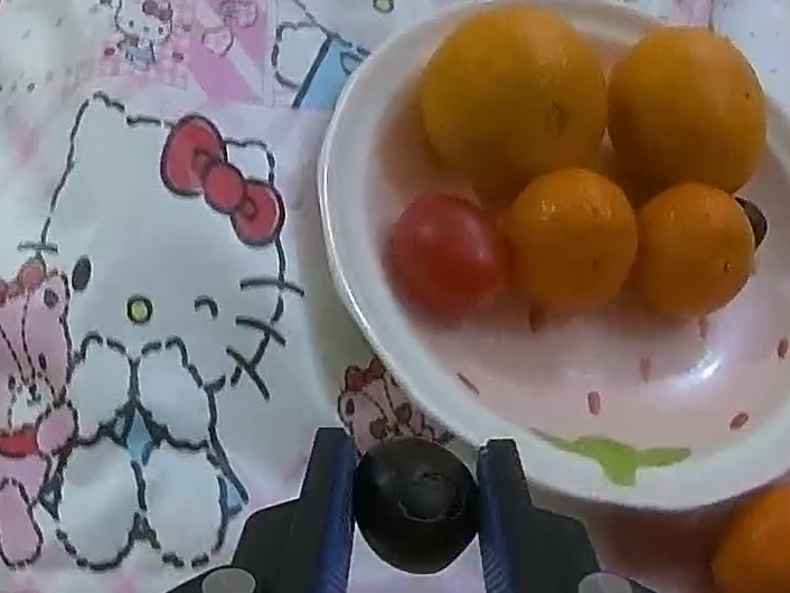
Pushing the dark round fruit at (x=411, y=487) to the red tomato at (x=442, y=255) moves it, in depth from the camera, farther
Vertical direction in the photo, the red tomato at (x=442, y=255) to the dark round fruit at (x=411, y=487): down.
